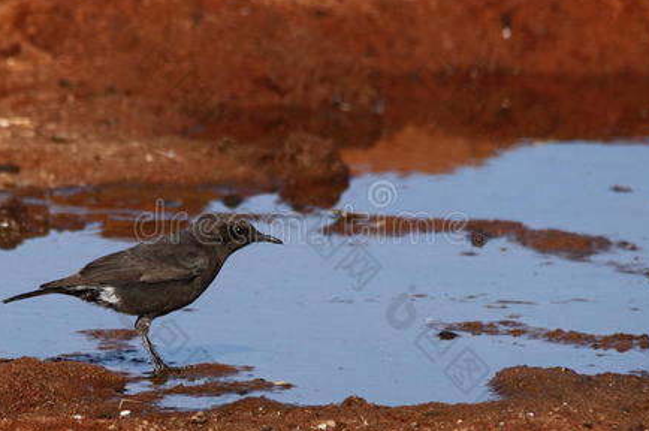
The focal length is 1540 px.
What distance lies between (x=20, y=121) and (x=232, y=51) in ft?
13.1

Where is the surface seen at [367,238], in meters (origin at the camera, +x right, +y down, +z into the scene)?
(0.38, 0.21, 13.80)

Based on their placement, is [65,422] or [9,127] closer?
[65,422]

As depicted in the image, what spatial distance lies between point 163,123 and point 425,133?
10.9ft

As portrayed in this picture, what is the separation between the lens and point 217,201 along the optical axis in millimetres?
15295

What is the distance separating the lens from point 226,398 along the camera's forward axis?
943cm

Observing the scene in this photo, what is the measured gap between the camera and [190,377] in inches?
390

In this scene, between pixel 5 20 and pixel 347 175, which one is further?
pixel 5 20

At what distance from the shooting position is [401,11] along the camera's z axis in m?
23.7

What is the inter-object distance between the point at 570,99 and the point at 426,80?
2277 mm

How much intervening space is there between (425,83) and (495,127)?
305cm

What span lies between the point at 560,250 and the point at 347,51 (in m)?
9.66

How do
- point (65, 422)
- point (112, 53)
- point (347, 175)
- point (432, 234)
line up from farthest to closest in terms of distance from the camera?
point (112, 53), point (347, 175), point (432, 234), point (65, 422)

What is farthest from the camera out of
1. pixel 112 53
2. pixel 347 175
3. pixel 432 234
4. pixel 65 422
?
pixel 112 53

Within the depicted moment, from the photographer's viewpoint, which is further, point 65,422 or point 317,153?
point 317,153

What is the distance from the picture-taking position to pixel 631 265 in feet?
42.2

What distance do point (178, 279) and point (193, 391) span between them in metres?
0.86

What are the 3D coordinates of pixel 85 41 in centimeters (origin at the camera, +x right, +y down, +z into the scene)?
(-320, -233, 2059)

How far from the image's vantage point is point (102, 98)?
18955mm

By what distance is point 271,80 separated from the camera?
66.9 ft

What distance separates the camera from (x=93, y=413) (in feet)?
29.4

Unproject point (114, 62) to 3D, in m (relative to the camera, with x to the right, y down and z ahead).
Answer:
(-2.76, -2.01, 20.19)

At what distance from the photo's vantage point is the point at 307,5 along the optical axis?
23.5 m
